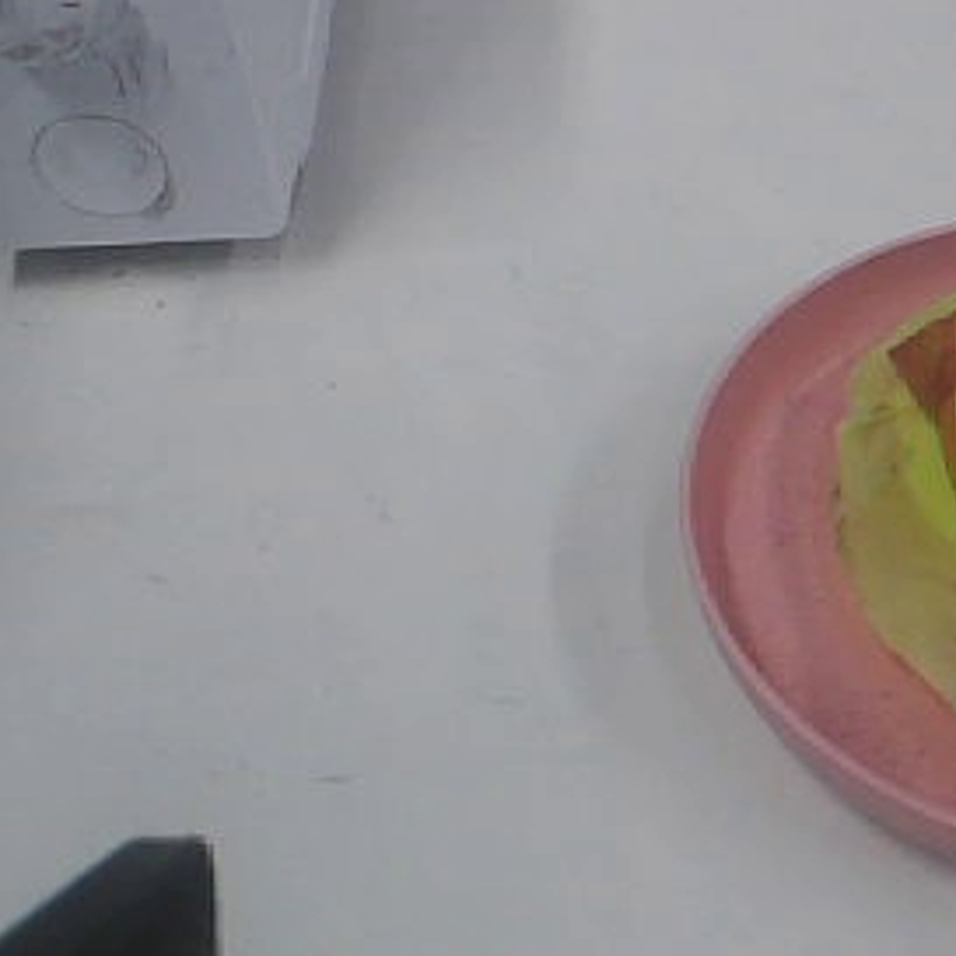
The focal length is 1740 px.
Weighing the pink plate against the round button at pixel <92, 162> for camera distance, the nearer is the pink plate.
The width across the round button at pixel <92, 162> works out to 3.6 cm.
